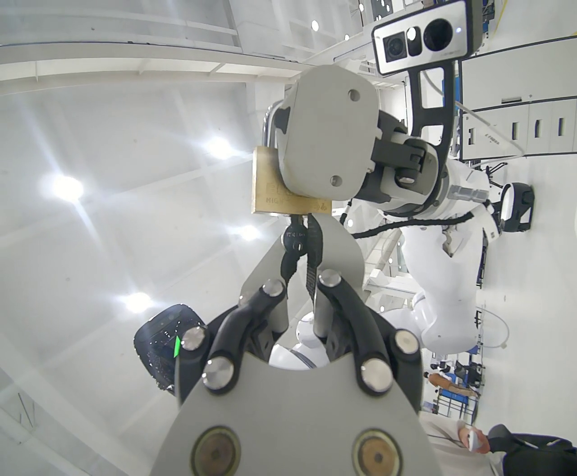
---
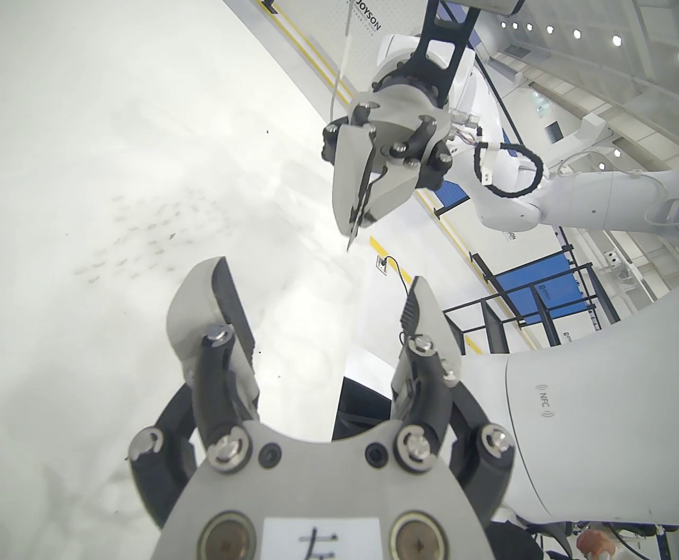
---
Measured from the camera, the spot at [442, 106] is 0.20 m away.
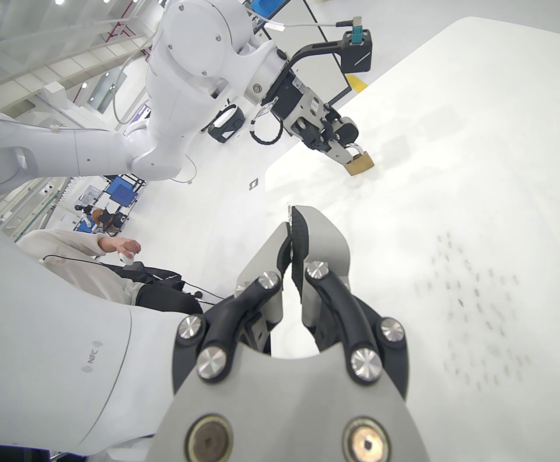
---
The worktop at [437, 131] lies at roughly 0.31 m from the camera.
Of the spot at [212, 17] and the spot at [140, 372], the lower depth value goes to the spot at [212, 17].
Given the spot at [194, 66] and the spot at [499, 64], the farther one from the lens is the spot at [499, 64].
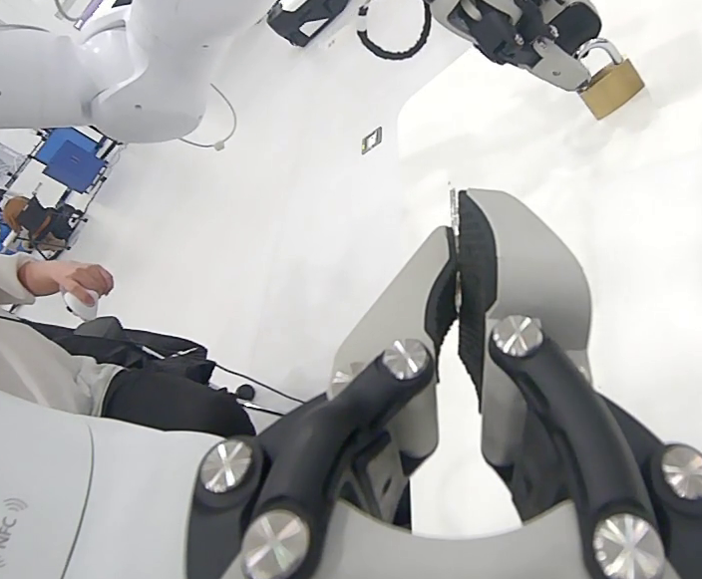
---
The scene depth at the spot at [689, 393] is 0.22 m.
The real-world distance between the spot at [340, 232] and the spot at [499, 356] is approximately 1.89 m.
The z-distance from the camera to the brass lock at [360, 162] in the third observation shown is 0.36 m.
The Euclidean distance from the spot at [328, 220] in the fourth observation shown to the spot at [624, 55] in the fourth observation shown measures 1.75 m.
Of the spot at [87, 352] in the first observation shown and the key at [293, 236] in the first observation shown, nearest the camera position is the key at [293, 236] in the first observation shown.
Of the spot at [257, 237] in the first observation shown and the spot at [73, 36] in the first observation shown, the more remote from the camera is the spot at [257, 237] in the first observation shown.
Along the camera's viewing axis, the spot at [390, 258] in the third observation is 0.26 m out.
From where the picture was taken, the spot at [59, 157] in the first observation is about 2.06 m away.
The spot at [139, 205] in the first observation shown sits 2.67 m from the camera.
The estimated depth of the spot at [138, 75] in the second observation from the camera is 0.26 m.
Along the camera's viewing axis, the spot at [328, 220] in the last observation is 2.06 m out.
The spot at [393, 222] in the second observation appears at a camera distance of 2.50 m.
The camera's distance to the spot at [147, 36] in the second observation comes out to 0.28 m.
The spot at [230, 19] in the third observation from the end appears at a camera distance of 0.43 m.
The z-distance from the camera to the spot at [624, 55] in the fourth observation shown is 0.34 m.
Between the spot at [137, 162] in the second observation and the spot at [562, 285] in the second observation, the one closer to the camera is the spot at [137, 162] in the second observation.
